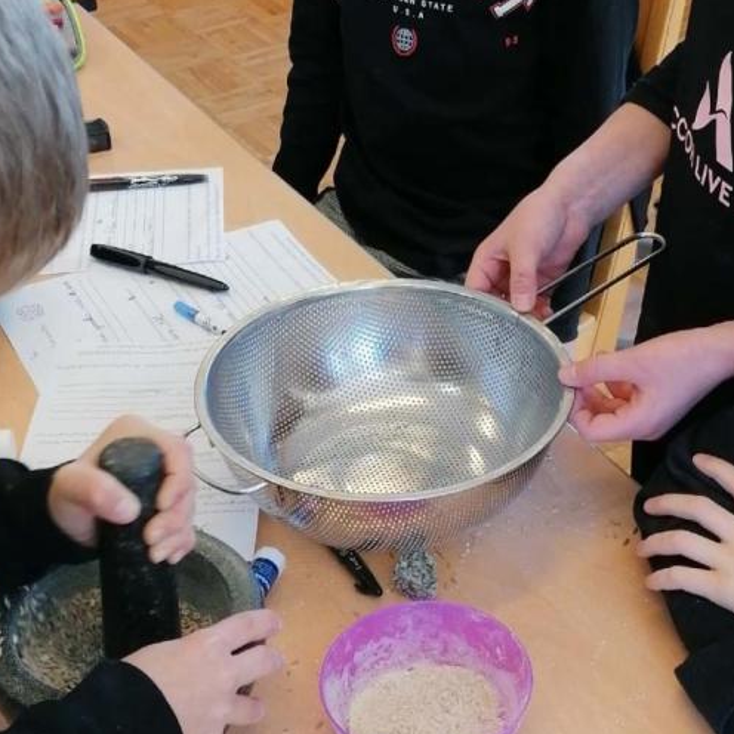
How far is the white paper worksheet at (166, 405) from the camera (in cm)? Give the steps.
Opposite edges: (20, 459), (223, 460)
Actual size parallel to the image plane ≈ 15.8 cm
Size in pixels = √((223 − 20)² + (460 − 459)²) = 203 px
Focal length ≈ 1400 px
Distance = focal length × actual size / size in pixels = 1400 × 15.8 / 203 = 109.0 cm
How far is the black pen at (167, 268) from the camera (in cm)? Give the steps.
Opposite edges: (90, 249), (228, 287)
Actual size parallel to the image plane ≈ 12.8 cm
Size in pixels = √((228 − 90)² + (287 − 249)²) = 143 px
Distance = focal length × actual size / size in pixels = 1400 × 12.8 / 143 = 125.3 cm
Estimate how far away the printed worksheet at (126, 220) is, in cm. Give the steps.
Opposite edges: (56, 259), (222, 253)
Actual size parallel to the image plane ≈ 15.8 cm
Size in pixels = √((222 − 56)² + (259 − 253)²) = 166 px
Distance = focal length × actual size / size in pixels = 1400 × 15.8 / 166 = 133.3 cm
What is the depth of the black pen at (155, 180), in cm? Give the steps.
Opposite edges: (89, 185), (207, 177)
Actual size parallel to the image plane ≈ 11.8 cm
Size in pixels = √((207 − 89)² + (185 − 177)²) = 118 px
Distance = focal length × actual size / size in pixels = 1400 × 11.8 / 118 = 140.0 cm
